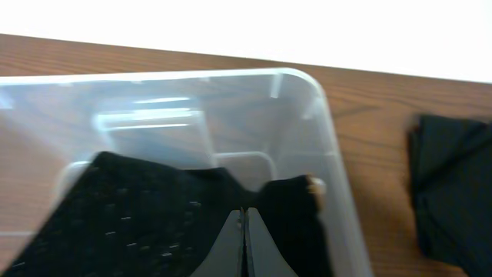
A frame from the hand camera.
Does the end effector have to travel left to line up with the plain black garment at (450, 141)? Answer: no
I want to know how far the plain black garment at (450, 141) is from the camera. [inches] Answer: 12.4
